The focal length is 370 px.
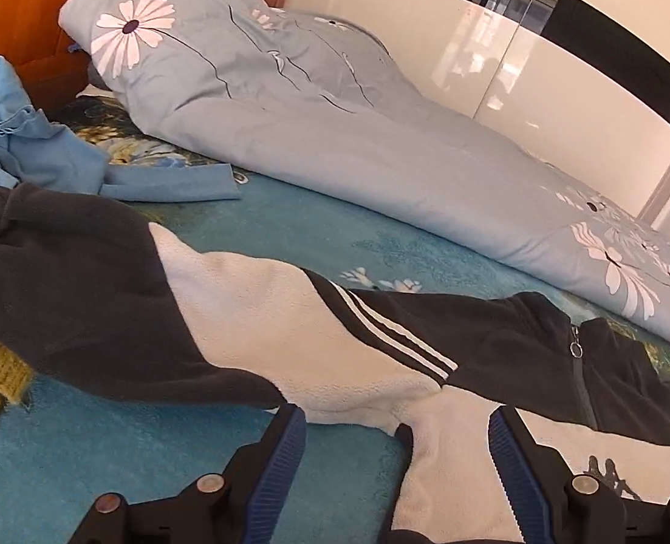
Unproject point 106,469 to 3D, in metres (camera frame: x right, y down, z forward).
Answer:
(-0.144, 0.111, 0.171)

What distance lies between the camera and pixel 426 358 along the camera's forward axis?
295mm

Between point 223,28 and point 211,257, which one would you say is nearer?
point 211,257

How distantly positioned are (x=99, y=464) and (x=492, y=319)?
14.61 inches

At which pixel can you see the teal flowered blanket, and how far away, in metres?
(290, 230), 0.428 metres

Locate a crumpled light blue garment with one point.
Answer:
(3,139)

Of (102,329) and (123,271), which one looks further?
(123,271)

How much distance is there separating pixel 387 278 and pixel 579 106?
1630mm

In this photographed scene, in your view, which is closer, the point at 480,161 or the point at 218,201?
the point at 218,201

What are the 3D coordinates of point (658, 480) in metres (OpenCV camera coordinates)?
(0.312, 0.201, 0.217)

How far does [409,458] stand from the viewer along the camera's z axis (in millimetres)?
235

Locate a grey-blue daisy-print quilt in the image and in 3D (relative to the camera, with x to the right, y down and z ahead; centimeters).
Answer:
(296, 108), at (-7.7, -29.6, 63.0)

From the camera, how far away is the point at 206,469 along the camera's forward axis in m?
0.194

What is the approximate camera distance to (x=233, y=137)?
512mm

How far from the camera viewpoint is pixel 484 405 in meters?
0.265

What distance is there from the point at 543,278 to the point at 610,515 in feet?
1.666

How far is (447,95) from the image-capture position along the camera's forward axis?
60.29 inches

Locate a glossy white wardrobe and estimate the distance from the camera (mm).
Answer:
(569, 42), 1213 mm

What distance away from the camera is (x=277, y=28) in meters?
0.735

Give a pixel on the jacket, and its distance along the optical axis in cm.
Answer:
(325, 333), 29.6 cm

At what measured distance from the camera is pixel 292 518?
184 millimetres

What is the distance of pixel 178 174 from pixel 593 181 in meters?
1.835
